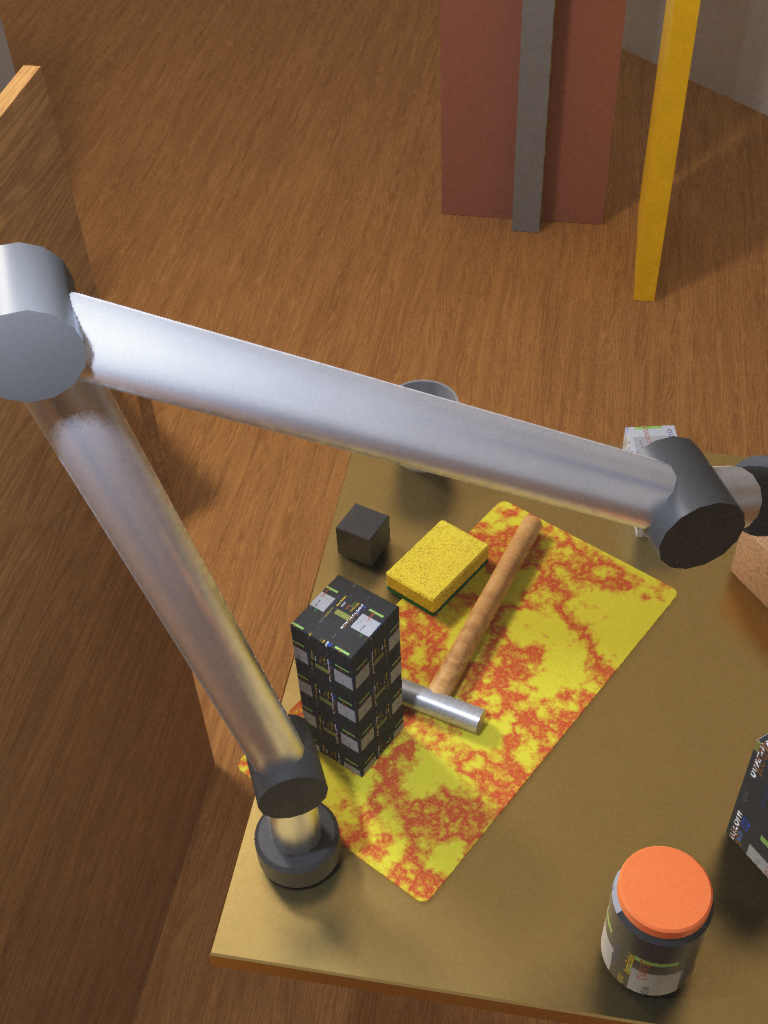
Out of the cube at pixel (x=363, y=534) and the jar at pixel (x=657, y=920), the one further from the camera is the cube.
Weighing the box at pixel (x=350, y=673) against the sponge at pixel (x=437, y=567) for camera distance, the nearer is the box.
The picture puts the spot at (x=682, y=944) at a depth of 98.7 centimeters.
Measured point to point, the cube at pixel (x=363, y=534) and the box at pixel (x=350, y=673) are 32.4 centimeters apart.
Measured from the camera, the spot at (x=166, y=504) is 79.4 centimeters away.
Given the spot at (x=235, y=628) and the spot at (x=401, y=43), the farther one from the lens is the spot at (x=401, y=43).
